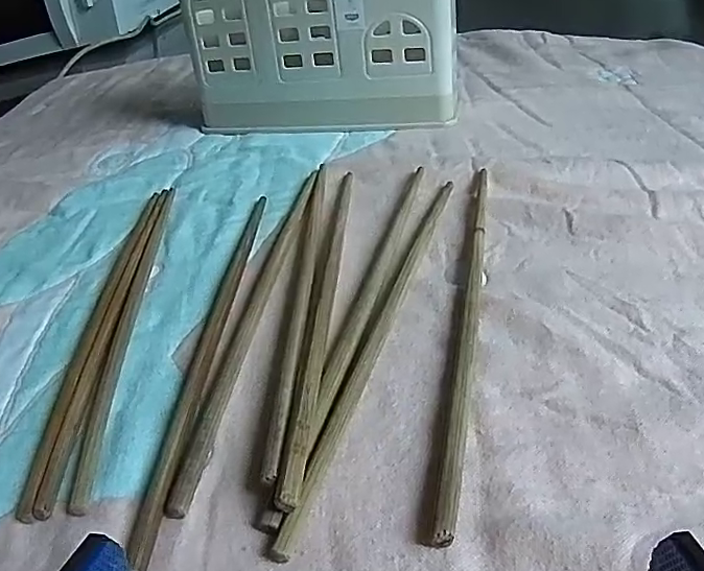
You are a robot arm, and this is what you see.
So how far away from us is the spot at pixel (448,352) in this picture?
254 millimetres
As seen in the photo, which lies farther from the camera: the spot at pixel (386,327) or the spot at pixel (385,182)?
The spot at pixel (385,182)
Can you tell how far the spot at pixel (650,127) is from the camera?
419 millimetres
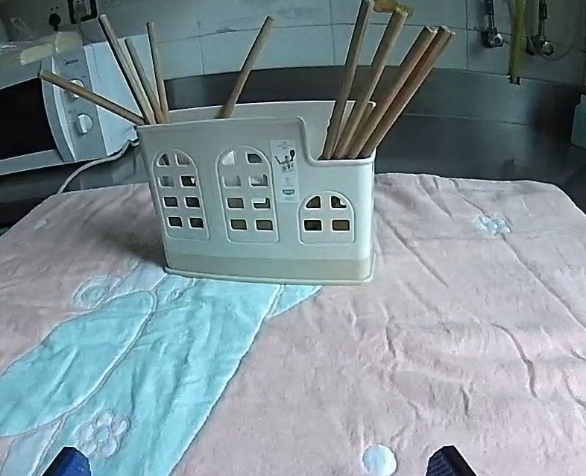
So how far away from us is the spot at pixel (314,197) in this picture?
359 millimetres
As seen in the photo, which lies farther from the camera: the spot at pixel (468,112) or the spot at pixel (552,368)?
The spot at pixel (468,112)
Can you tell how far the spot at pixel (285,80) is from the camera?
1112 millimetres
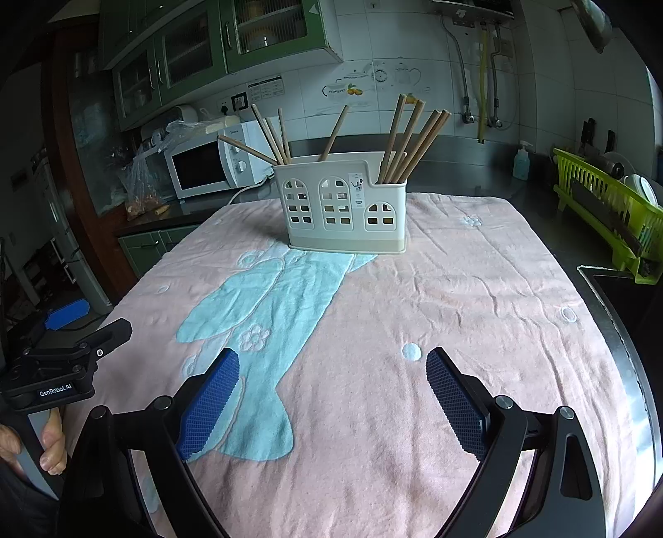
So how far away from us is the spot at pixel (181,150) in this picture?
806 millimetres
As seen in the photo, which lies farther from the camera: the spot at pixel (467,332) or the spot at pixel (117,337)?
The spot at pixel (467,332)
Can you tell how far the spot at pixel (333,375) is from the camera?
229 millimetres
